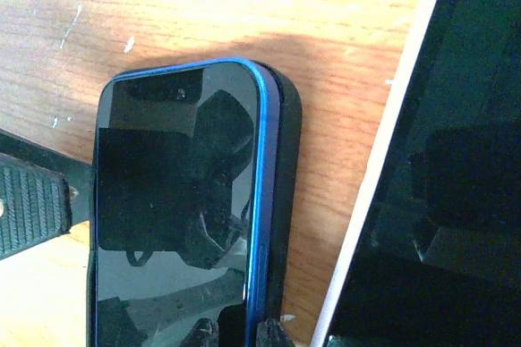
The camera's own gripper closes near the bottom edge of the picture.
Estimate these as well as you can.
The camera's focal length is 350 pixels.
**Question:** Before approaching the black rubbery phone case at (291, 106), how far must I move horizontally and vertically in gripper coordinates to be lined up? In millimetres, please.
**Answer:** right: 13 mm, up: 55 mm

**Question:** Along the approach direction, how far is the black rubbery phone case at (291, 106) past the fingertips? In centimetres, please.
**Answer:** roughly 2.4 cm

